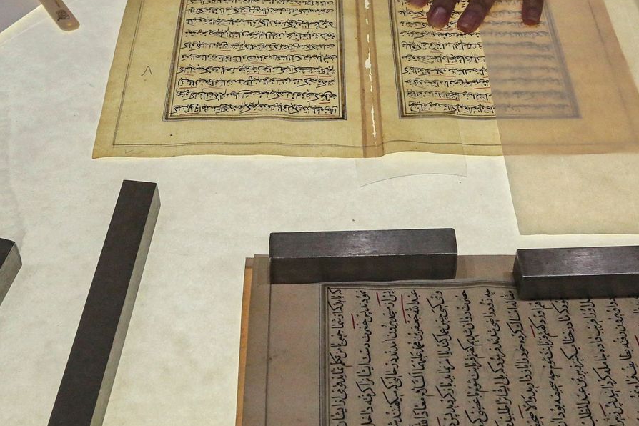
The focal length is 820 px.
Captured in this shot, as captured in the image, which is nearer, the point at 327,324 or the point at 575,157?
the point at 327,324

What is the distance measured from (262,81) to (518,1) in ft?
1.08

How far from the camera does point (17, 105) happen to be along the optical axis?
843mm

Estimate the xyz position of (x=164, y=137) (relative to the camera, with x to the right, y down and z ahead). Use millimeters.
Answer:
(-152, -74, 804)

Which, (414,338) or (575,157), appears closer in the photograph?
(414,338)

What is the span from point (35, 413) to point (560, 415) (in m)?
0.38

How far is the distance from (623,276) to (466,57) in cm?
34

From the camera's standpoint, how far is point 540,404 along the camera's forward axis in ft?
1.95

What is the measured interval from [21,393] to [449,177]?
0.41 m

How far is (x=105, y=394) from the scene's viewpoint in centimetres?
61

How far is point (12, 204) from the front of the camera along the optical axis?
0.75m

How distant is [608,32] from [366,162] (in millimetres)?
336

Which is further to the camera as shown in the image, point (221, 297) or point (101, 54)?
point (101, 54)

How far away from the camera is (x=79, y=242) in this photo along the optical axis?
72 cm

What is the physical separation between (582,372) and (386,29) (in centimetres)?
47

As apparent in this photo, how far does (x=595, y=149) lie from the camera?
2.58 feet

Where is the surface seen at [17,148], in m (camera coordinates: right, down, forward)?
(-0.29, -0.06, 0.80)

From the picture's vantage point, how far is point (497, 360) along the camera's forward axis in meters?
0.62

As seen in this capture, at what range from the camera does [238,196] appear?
76 cm

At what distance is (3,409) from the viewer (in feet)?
2.01

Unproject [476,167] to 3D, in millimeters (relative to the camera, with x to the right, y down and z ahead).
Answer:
(150, -43, 783)
